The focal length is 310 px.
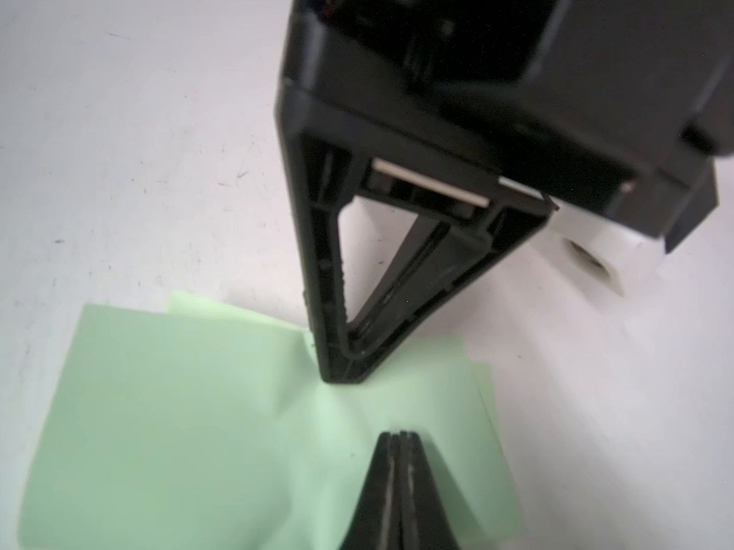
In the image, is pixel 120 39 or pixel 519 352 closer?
pixel 519 352

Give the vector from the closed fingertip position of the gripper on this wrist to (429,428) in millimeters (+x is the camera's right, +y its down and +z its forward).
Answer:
(13, -1, 9)

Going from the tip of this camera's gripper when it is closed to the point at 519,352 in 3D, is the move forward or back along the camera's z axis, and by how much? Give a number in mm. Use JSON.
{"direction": "forward", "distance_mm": 26}

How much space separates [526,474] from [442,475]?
1.14 inches

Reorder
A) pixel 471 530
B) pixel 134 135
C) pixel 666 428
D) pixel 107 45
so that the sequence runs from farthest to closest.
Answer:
pixel 107 45 > pixel 134 135 > pixel 666 428 > pixel 471 530

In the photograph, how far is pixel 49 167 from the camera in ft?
0.473

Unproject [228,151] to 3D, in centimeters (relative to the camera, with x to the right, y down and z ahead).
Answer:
(-6.9, -5.9, 16.3)

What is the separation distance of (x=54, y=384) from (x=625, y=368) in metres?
0.204

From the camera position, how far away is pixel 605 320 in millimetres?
134

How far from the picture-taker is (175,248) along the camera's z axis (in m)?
0.129

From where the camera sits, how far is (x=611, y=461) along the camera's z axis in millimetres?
103

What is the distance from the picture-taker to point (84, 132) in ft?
0.518

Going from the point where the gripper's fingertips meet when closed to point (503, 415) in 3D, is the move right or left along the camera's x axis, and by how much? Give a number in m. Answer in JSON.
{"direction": "right", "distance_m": 0.041}

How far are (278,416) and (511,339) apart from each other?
93 millimetres

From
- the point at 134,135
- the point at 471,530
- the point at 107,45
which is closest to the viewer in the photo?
the point at 471,530

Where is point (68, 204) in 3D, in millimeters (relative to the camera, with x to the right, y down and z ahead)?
(-119, -27, 135)

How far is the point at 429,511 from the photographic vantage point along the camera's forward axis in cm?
6.1

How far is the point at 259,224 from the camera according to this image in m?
0.140

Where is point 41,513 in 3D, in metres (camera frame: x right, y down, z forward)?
(-0.083, 0.057, 0.087)

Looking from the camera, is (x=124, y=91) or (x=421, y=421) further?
(x=124, y=91)

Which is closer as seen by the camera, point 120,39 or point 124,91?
point 124,91

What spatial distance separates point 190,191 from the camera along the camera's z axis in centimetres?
14.5

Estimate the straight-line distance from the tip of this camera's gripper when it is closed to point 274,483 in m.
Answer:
0.037

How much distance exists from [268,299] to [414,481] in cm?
7.8

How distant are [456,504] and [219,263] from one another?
0.116 metres

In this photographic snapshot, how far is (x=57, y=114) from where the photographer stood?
16.2 centimetres
